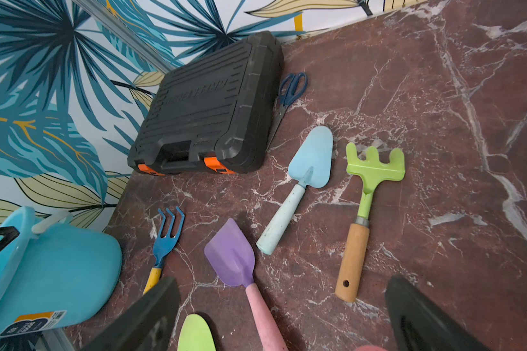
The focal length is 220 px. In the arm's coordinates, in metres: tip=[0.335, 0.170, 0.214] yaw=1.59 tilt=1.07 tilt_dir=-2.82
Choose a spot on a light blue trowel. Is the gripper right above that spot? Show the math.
Light blue trowel: at (311, 162)
Spot straight below the gripper: (365, 295)
Gap right in the image: about -0.049 m
Gap up in the image: about 0.169 m
Image right, in the arm's axes = (cos(yaw), sin(yaw)) = (cos(1.59), sin(1.59)) = (-0.019, 1.000)
Image up, in the arm's axes = (-sin(yaw), cos(yaw)) = (-1.000, -0.019)
Move = gap right * image right + gap up * image up = -0.049 * (-0.019, 1.000) + 0.169 * (-1.000, -0.019) = (-0.168, -0.052) m
Target = tip + move = (0.335, 0.170) + (-0.168, -0.052) = (0.167, 0.118) m
Distance to move = sqrt((-0.168)^2 + (-0.052)^2) = 0.176 m
Lined up (within 0.02 m)? 0.176 >= 0.02, so no
